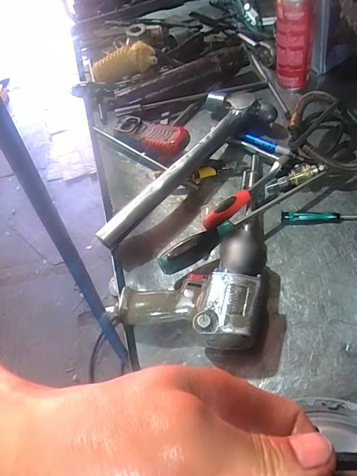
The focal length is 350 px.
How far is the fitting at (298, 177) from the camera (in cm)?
56.2
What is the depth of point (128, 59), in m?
0.67
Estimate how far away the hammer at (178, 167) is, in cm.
57.9
